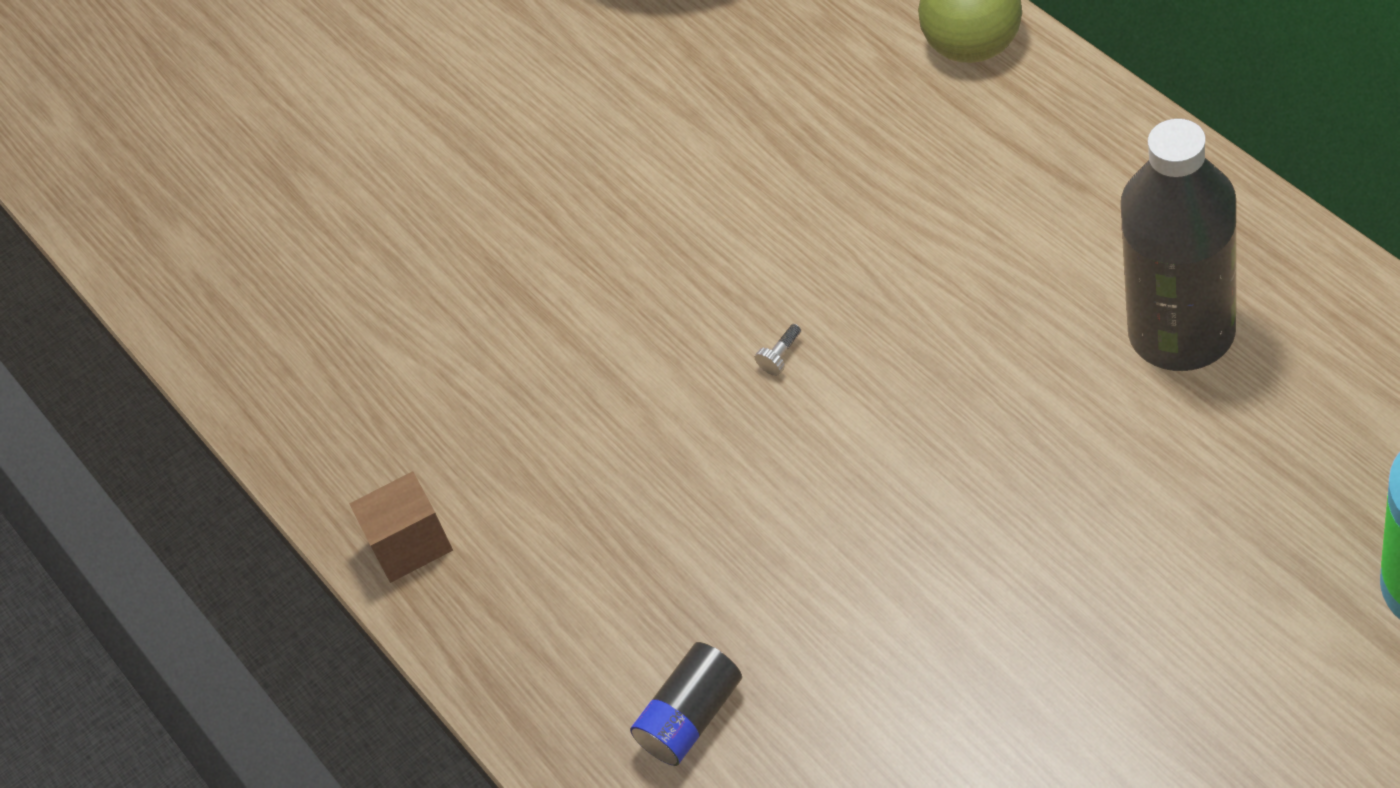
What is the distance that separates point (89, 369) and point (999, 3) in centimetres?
118.3

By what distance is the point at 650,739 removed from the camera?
4.281 ft

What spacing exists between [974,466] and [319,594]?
36.98 inches

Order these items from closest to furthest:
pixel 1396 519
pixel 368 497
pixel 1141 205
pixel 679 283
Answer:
pixel 1396 519 → pixel 1141 205 → pixel 368 497 → pixel 679 283

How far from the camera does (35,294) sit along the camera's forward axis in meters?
2.464

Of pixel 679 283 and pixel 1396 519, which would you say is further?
pixel 679 283

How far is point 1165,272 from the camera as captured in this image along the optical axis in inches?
52.93

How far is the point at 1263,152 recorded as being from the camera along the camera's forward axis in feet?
6.970

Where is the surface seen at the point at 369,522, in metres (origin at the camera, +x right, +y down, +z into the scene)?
(-0.192, 0.075, 1.402)

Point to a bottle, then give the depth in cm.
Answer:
(1179, 252), 132.8 cm

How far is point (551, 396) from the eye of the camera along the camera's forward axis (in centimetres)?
148.6

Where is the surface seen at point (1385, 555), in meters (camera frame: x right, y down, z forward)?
(0.362, 0.085, 1.276)

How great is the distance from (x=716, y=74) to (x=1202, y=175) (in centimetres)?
41.8

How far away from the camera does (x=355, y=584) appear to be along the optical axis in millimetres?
1429

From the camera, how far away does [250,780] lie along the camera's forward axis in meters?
0.668

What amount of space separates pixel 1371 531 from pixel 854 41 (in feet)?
1.644

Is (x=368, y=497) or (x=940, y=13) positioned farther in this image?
(x=940, y=13)

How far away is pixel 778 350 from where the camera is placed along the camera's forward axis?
146.0cm

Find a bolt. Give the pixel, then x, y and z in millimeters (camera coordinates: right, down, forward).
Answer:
(774, 355), at (45, -23, 1452)
